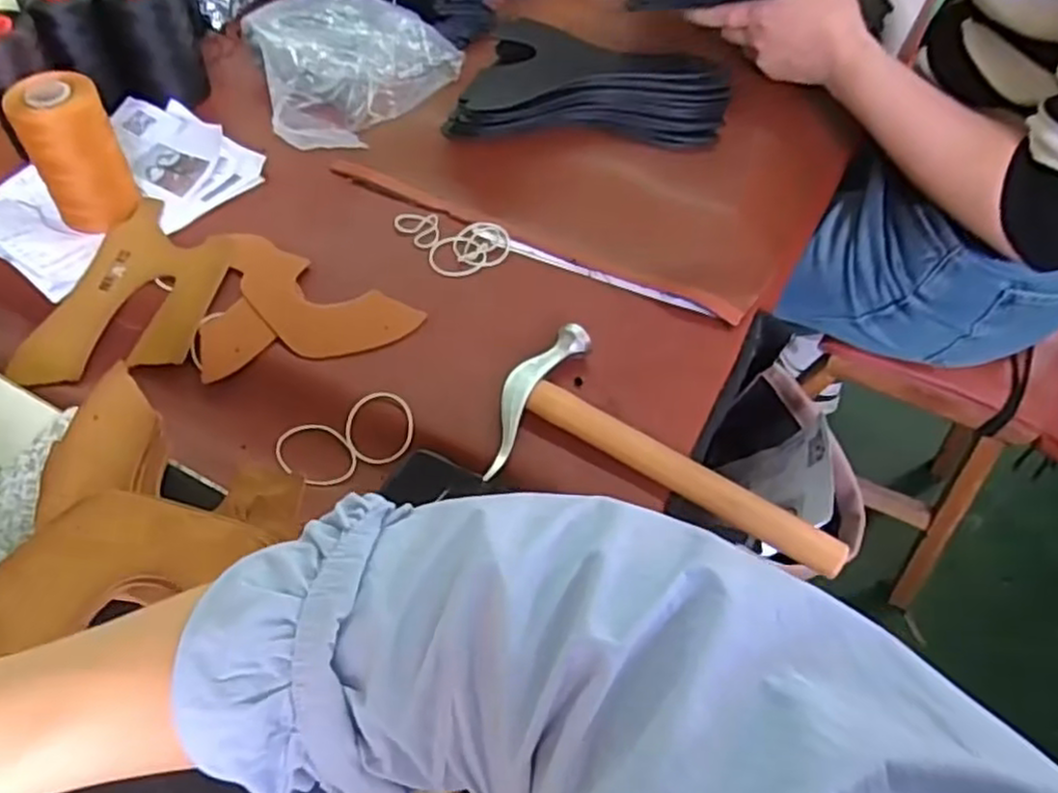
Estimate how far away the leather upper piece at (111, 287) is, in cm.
57.0
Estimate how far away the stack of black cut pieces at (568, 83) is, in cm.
62.4
